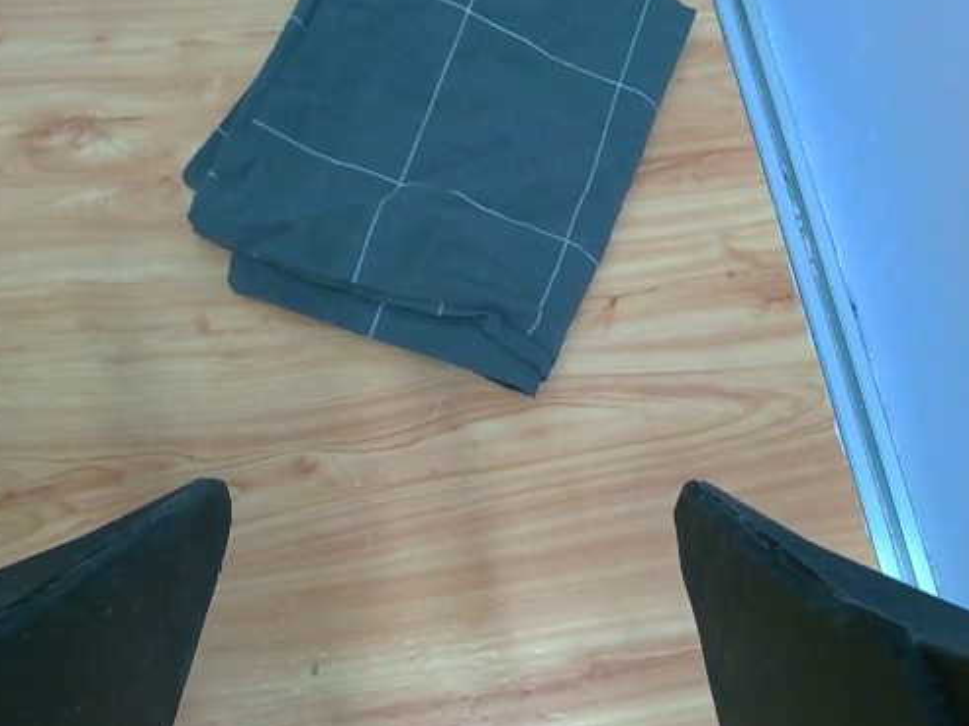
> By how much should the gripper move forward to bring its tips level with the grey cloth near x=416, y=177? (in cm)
Still 23.6 centimetres.
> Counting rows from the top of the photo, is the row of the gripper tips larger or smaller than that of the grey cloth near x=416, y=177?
The row number is larger for the gripper tips.
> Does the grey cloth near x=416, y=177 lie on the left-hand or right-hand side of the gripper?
Looks like left.
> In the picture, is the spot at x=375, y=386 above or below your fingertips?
The spot at x=375, y=386 appears above the fingertips in the picture.
